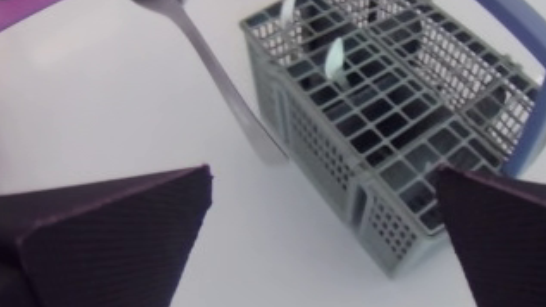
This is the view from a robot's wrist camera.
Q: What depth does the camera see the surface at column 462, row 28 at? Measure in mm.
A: roughly 269 millimetres
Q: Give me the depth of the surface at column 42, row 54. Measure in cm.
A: roughly 48.4 centimetres
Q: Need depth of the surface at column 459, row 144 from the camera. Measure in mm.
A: roughly 219 millimetres
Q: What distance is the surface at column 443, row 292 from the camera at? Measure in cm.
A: roughly 28.2 centimetres
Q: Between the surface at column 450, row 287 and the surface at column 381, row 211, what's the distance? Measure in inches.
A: roughly 4.8 inches
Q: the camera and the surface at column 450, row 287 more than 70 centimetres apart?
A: no
